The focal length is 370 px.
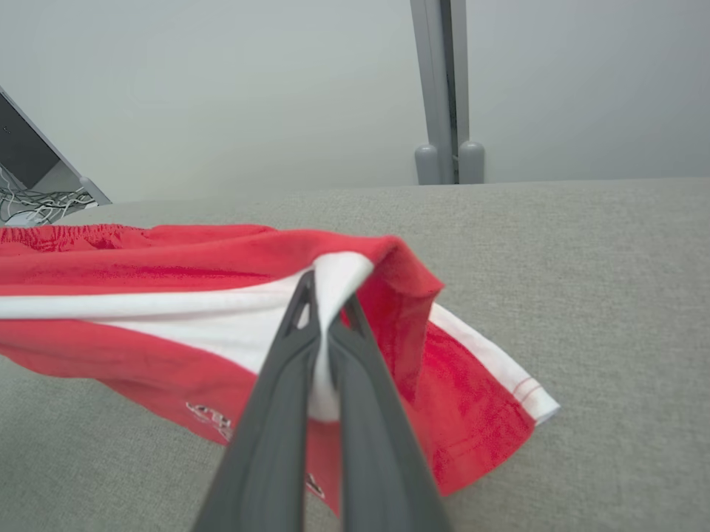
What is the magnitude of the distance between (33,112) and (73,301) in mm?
1045

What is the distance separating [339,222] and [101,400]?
249 millimetres

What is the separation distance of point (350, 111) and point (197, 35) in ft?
0.92

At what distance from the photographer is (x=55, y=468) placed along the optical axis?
0.24 meters

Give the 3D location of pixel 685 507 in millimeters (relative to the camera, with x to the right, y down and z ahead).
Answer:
(143, 105, 158)

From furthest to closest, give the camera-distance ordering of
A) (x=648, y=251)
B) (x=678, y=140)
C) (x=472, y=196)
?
(x=678, y=140) > (x=472, y=196) > (x=648, y=251)

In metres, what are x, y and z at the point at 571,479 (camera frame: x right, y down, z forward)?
(0.101, 0.100, 0.174)

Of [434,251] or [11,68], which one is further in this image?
[11,68]

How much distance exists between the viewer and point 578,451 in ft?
0.59

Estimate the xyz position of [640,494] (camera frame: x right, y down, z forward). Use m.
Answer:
(0.128, 0.102, 0.165)

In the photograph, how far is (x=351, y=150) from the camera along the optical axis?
657 millimetres

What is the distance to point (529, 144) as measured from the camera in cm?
56.3

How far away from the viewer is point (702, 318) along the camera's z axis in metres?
0.21

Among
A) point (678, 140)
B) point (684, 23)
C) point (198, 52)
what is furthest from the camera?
point (198, 52)

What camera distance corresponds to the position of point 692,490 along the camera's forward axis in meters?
0.16

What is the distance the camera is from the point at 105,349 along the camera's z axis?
0.403ft

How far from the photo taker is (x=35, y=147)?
1776 millimetres

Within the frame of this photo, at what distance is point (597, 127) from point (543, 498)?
523 millimetres

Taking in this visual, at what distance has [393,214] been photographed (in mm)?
342

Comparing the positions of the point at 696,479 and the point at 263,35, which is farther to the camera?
the point at 263,35

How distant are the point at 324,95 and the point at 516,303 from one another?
1.596 ft

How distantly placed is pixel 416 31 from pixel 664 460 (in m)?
0.52
